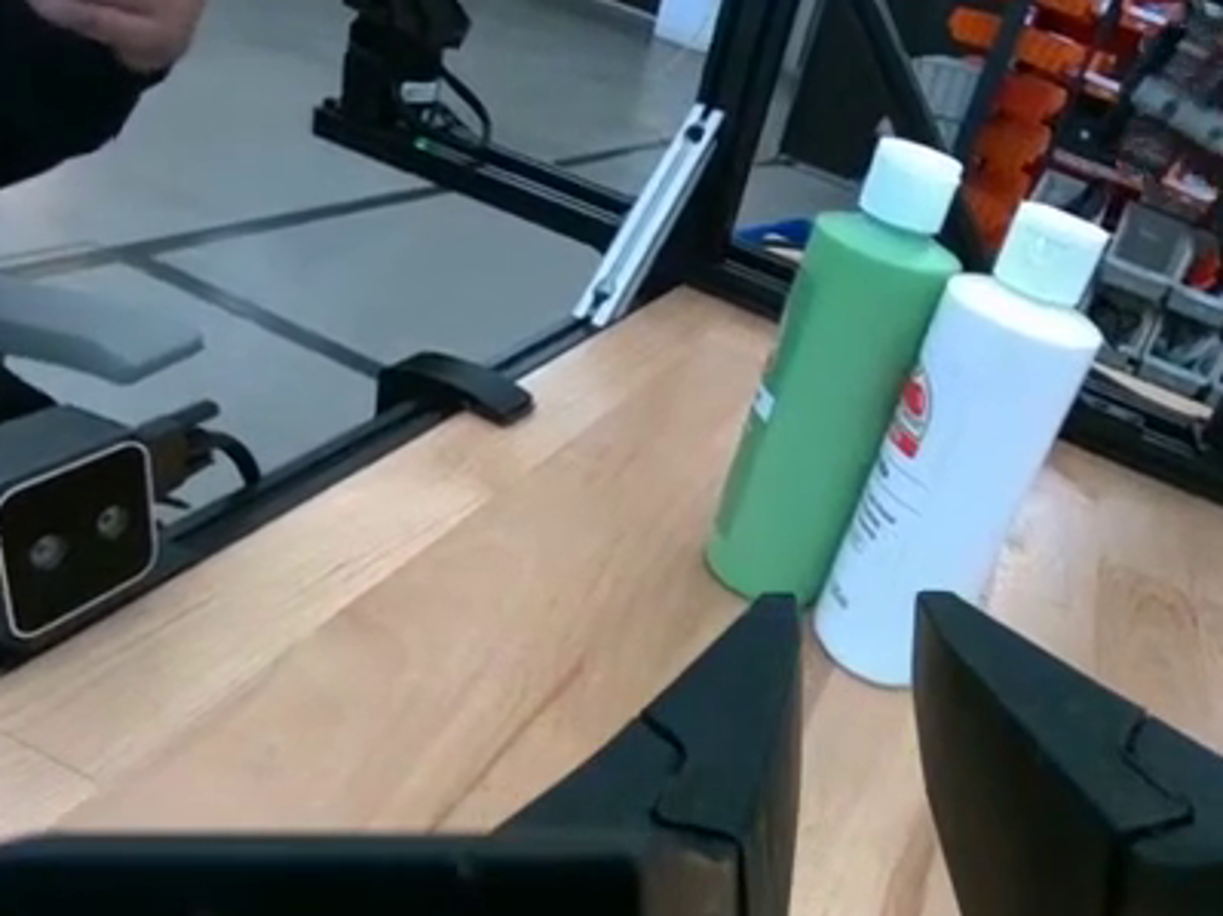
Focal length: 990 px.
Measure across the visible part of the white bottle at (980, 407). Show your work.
Actual span ≈ 16.2 cm
Endpoints: (853, 673), (1071, 218)
Span in pixels = √((1071 - 853)² + (673 - 218)²) = 505 px
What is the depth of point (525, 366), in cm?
46.7
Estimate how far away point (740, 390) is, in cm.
51.3
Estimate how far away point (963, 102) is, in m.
2.43
